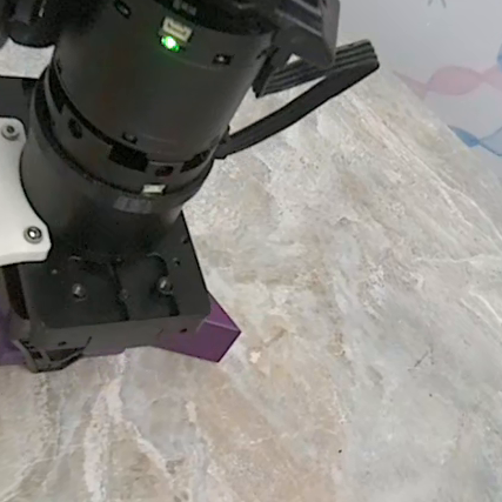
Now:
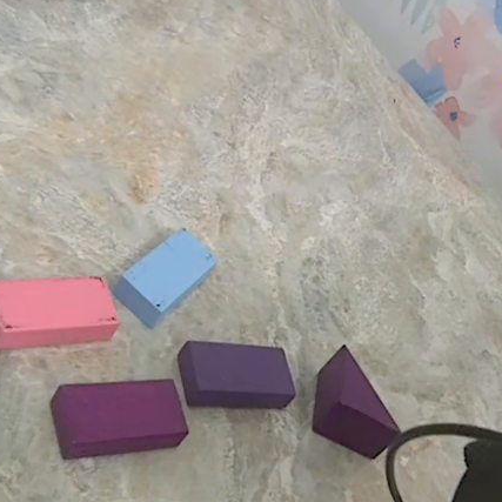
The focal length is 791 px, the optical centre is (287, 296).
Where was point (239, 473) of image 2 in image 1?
[55, 409]
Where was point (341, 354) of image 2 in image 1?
hidden
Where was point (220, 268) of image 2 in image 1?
hidden
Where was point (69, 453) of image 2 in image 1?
out of view
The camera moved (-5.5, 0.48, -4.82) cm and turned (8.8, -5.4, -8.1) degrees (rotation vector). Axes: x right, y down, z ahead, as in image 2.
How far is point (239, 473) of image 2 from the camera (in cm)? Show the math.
Same point in image 1: (55, 409)
Lens distortion: small, but non-square pixels can throw off triangulation
Depth ~ 39.7 cm
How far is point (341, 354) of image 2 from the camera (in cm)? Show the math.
Same point in image 1: hidden, so can't triangulate
Depth ~ 44.7 cm
